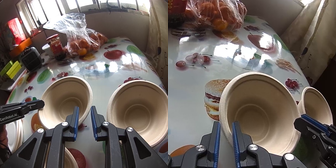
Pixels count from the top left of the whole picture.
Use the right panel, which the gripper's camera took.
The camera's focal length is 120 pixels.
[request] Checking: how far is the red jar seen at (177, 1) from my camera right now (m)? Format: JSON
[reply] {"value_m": 0.18}
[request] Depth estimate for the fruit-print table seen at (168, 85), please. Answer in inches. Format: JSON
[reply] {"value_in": 6}
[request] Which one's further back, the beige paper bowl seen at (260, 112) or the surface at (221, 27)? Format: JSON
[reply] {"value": "surface at (221, 27)"}
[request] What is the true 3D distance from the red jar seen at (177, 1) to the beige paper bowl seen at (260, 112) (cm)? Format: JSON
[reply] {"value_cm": 30}
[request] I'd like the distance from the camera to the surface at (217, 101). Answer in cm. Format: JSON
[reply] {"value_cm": 18}
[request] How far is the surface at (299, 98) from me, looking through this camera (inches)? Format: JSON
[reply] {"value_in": 12}
